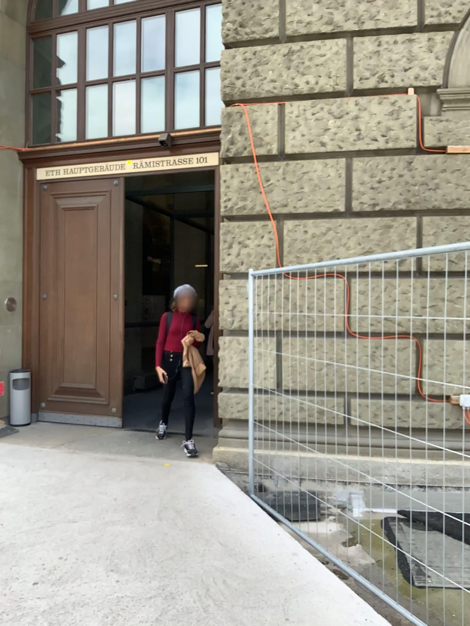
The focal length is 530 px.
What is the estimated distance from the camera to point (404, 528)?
153 inches

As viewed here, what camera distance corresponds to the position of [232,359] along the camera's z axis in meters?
4.62

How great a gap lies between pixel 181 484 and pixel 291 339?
4.87ft

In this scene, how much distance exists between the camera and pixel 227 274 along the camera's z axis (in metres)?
4.63

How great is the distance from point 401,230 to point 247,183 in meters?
1.37

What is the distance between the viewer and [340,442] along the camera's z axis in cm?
443

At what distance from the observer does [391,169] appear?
4371mm

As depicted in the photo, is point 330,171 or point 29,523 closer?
point 29,523

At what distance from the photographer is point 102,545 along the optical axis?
3.16 metres

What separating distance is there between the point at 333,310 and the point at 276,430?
3.75 ft

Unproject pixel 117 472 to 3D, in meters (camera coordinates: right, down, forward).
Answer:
(-0.98, 1.34, 4.36)

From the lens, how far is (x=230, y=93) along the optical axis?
15.2 feet

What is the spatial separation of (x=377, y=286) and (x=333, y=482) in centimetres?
167

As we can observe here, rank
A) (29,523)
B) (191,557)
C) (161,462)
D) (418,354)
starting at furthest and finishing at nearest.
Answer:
(161,462) → (418,354) → (29,523) → (191,557)

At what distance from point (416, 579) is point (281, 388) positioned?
1792 mm

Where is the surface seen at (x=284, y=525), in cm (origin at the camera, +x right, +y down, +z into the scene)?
(32, 142, 347)

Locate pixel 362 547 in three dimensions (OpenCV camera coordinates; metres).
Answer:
(0.88, 1.65, 3.65)

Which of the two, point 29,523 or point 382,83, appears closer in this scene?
point 29,523

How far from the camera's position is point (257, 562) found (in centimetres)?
298

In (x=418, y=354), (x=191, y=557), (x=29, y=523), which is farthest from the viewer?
(x=418, y=354)

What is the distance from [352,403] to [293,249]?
1.40 m

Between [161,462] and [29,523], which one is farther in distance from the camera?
[161,462]

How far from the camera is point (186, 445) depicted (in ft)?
16.3
